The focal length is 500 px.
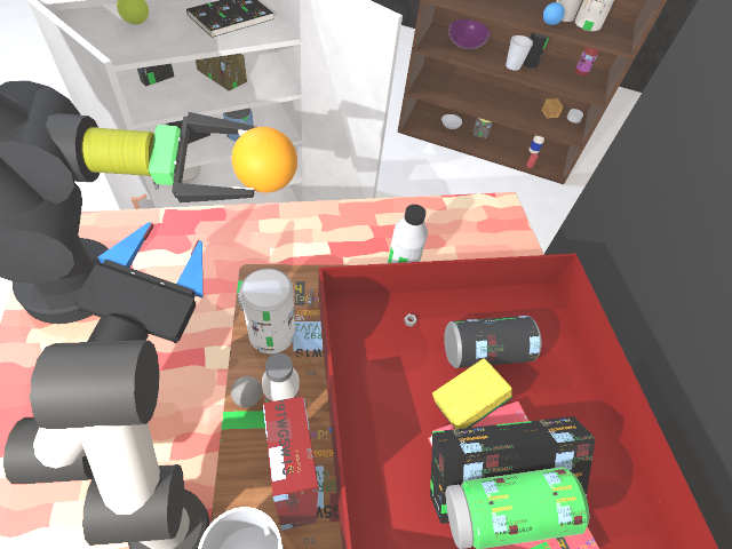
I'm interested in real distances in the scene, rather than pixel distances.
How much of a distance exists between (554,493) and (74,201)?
0.673 metres

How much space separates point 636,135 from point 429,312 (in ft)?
1.546

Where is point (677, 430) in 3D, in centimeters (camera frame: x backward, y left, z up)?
(-80.0, -50.0, -25.1)

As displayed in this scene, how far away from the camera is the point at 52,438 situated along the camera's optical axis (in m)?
0.409

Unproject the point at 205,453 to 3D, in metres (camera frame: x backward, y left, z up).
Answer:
(-0.623, 0.201, -0.224)

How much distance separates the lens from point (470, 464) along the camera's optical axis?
55.3cm

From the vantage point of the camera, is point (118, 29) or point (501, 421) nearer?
point (501, 421)

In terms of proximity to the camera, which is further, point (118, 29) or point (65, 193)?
point (118, 29)

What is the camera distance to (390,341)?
0.736 meters

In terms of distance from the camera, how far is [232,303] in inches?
29.72

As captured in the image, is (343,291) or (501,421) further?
(343,291)

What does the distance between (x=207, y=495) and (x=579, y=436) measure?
442 mm

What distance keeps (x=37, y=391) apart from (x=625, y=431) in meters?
0.681

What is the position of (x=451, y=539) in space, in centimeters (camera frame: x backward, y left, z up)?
(-58.7, -10.0, -31.2)

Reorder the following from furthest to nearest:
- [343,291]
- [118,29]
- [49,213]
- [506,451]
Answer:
1. [118,29]
2. [343,291]
3. [49,213]
4. [506,451]

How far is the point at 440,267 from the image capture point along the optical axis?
74.9cm

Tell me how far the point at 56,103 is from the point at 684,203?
2.880ft

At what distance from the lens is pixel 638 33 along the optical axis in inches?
63.18

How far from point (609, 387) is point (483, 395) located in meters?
0.212

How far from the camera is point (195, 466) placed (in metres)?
0.613

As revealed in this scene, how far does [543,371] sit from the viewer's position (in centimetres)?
73.0

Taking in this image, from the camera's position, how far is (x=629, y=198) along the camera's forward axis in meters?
0.872

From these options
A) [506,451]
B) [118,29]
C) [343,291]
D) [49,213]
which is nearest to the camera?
[506,451]
